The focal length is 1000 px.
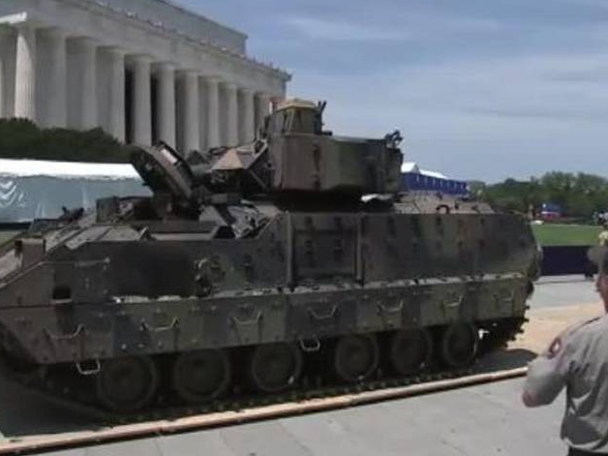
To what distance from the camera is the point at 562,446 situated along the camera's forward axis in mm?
7636

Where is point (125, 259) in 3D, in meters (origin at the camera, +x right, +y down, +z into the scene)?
(-1.63, 0.29, 9.15)

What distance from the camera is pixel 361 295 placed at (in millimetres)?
10404

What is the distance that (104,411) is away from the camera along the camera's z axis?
9.00 metres

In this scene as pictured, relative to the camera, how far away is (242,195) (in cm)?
1115

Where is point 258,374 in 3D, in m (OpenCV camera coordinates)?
(-0.45, 1.45, 9.92)

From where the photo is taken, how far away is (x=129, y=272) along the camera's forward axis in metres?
9.17

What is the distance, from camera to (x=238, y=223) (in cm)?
1019

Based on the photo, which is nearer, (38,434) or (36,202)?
(38,434)

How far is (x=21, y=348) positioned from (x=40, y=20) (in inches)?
2083

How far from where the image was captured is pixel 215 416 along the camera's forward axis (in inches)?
352

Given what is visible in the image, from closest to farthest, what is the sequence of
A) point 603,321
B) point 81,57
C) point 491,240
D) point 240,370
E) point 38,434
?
1. point 603,321
2. point 38,434
3. point 240,370
4. point 491,240
5. point 81,57

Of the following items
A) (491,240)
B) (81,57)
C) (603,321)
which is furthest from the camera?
(81,57)

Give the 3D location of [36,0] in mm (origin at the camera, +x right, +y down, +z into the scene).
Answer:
(-15268, -12988, 57591)

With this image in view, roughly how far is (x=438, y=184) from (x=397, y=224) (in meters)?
23.7

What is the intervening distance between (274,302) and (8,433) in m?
2.75

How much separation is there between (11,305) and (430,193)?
224 inches

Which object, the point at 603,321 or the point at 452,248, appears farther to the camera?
the point at 452,248

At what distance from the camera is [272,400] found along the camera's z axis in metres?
9.67

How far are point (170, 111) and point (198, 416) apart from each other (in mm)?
65711

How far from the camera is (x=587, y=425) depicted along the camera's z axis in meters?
3.68

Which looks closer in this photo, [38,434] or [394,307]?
[38,434]

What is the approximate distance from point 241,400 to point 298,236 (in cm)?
178
